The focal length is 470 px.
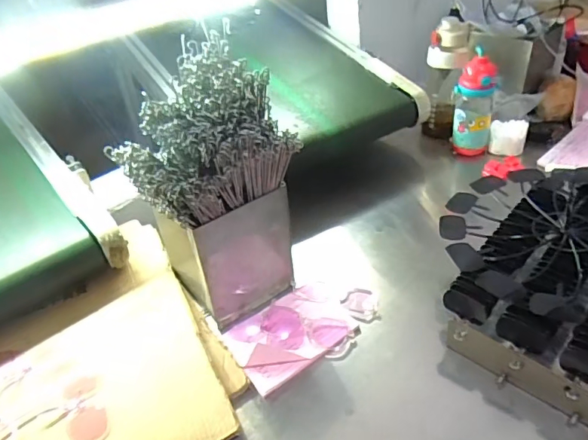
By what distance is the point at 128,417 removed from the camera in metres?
0.610

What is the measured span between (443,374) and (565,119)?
0.726 m

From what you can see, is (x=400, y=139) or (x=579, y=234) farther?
(x=400, y=139)

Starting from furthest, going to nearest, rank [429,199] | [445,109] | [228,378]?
[445,109] → [429,199] → [228,378]

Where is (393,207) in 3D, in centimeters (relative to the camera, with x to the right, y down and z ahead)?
(20.1, -2.5, 95.6)

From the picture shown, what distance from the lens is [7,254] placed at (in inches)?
29.17

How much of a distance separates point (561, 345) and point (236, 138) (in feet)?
1.432

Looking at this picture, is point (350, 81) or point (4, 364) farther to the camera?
point (350, 81)

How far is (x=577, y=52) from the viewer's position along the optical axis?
1.281 m

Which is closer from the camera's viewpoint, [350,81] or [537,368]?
[537,368]

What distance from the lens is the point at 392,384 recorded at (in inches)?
24.84

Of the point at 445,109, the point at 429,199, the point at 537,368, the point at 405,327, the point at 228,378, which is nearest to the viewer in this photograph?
the point at 537,368

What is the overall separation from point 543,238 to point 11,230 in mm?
817

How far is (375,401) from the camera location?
0.610 meters

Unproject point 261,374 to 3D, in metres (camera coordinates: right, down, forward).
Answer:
(-0.044, 0.211, 0.644)

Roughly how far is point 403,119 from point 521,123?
25.7cm

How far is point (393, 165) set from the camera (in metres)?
1.131

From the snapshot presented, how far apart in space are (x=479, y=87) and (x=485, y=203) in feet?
1.092

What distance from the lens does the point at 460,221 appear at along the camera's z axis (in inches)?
28.57

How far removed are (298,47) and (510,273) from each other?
801mm

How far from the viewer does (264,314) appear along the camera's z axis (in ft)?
2.424

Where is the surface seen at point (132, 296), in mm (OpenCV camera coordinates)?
(-256, 121, 747)

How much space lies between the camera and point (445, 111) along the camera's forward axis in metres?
1.145
